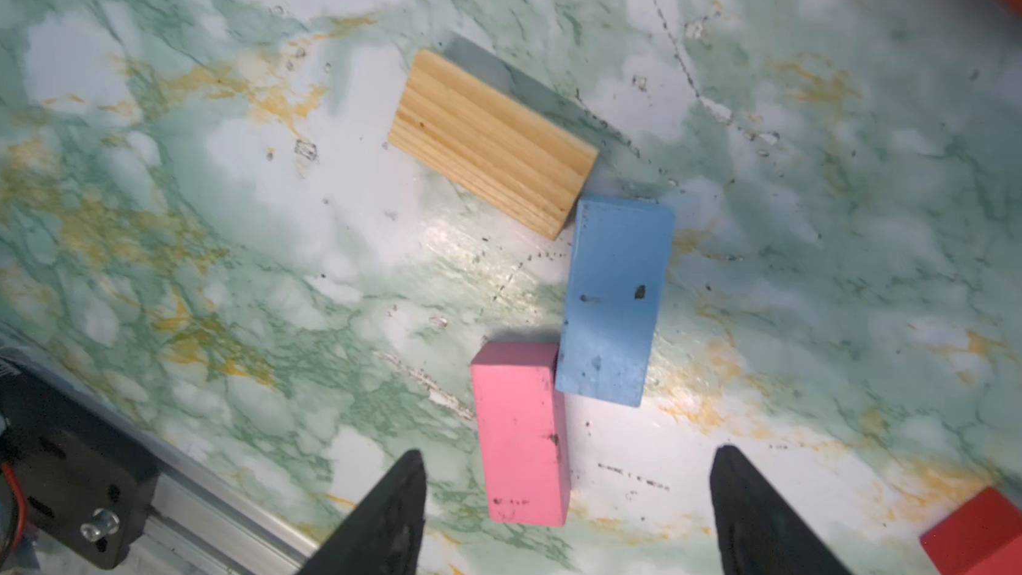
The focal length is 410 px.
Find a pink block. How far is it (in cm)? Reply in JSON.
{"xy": [521, 431], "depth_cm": 14.2}
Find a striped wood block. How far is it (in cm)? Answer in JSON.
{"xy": [488, 140], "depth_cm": 12.2}
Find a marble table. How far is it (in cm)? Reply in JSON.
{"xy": [203, 197], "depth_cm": 16.0}
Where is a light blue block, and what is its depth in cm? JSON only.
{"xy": [614, 299], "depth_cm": 12.7}
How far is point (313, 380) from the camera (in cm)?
17.0
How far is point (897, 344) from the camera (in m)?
0.13
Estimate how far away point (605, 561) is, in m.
0.17
